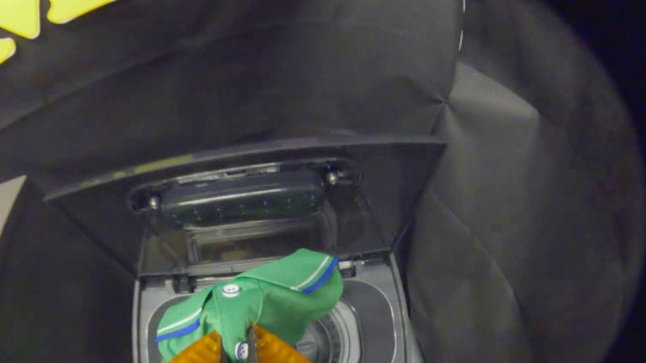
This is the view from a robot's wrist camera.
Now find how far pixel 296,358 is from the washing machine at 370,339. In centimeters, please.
25.1
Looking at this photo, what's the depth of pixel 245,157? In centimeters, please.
20.1
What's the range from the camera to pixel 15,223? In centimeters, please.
13.6
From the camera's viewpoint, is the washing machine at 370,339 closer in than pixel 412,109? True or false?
True.
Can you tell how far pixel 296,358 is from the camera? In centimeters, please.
9.7
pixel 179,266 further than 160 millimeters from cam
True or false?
True.
